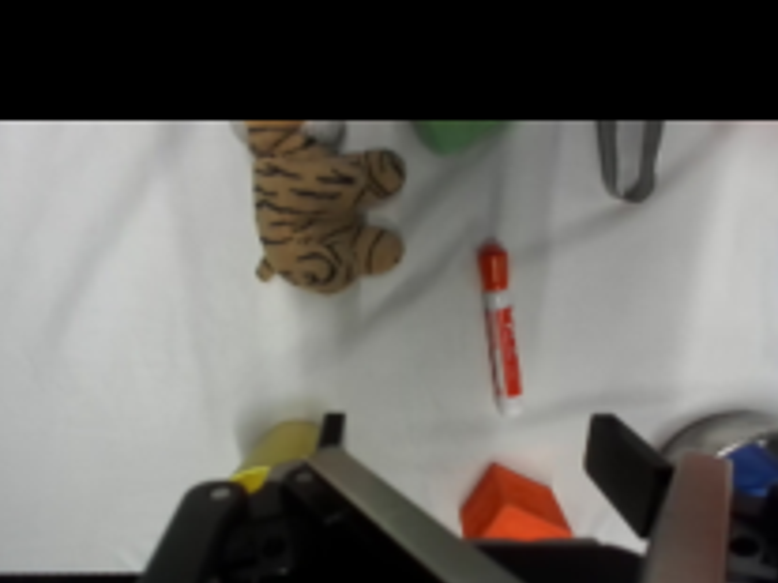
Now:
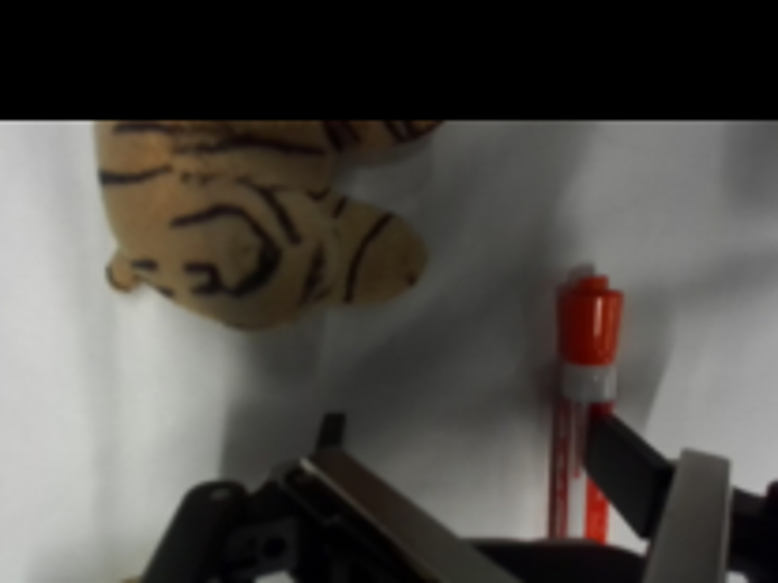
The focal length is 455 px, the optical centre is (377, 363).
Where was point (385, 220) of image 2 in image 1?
[381, 233]
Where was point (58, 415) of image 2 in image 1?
[239, 343]
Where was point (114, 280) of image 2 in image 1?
[260, 274]
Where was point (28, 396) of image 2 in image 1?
[225, 335]
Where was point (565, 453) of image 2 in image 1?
[492, 339]
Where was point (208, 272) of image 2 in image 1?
[311, 276]
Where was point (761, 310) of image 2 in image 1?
[593, 251]
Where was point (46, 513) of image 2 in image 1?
[239, 391]
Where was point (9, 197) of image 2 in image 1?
[209, 243]
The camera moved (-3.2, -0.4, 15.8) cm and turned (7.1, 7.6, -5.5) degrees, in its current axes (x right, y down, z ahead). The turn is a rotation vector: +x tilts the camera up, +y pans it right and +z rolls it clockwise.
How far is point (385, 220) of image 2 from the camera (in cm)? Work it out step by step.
Match in image 1: (381, 233)
Lens distortion: small
Corrected for the turn = (381, 233) rotated by (-7.1, -7.6, 5.5) degrees = (331, 290)
Shift in y = 290 - 220 = 70 px
Pixels from centre = 290 - 363 = -73 px
Depth = (focal length × move down - pixels from centre × move ahead) / shift = (455 × (-0.4) - (-73) × 15.8) / 70 = (-182 - (-1153.4)) / 70 = 971.4 / 70 = 13.9 cm
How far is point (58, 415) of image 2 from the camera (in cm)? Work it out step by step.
Match in image 1: (239, 343)
Lens distortion: small
Corrected for the turn = (239, 343) rotated by (-7.1, -7.6, 5.5) degrees = (170, 383)
Shift in x = 170 - 58 = 112 px
Pixels from centre = 170 - 377 = -207 px
Depth = (focal length × move right - pixels from centre × move ahead) / shift = (455 × (-3.2) - (-207) × 15.8) / 112 = (-1456 - (-3270.6)) / 112 = 1814.6 / 112 = 16.2 cm
